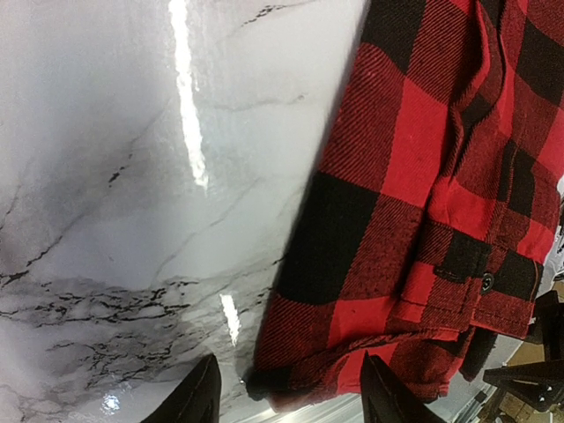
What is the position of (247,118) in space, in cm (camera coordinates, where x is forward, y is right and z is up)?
(7.1, -1.0, 2.4)

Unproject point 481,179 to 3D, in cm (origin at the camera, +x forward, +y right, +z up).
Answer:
(11.6, 8.9, 1.8)

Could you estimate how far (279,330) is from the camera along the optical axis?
0.097 m

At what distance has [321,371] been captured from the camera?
0.349 ft

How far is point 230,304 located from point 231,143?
4.8cm

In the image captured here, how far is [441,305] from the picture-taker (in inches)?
4.39

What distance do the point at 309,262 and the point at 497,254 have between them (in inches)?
3.92

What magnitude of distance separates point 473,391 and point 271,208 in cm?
65.3

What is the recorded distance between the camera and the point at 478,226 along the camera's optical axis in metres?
0.111

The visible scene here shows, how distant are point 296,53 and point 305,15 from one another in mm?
11

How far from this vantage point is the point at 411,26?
0.078m

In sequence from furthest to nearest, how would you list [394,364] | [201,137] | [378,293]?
[394,364] → [378,293] → [201,137]

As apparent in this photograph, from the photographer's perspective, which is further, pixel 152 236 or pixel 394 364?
pixel 394 364

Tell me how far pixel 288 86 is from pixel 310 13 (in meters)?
0.022

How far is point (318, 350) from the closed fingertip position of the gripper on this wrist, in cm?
1.7

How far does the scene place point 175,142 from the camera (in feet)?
0.212

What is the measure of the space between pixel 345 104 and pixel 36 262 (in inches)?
3.72

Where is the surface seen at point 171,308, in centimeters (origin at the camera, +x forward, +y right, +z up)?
(7.9, -3.4, -2.6)

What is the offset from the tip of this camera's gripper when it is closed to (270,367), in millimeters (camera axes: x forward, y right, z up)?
(10, -8, -4)

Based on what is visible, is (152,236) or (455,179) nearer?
(152,236)

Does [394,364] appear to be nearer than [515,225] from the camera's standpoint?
No

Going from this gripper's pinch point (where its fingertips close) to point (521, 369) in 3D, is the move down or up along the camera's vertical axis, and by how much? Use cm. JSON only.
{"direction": "down", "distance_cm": 7.6}

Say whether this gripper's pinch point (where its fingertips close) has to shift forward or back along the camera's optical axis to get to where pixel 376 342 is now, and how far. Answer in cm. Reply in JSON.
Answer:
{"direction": "forward", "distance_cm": 2.6}

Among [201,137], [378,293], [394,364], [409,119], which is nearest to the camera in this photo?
[201,137]

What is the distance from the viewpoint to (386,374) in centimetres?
7.5

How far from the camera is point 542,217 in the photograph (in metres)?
0.119

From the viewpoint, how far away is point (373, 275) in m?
0.104
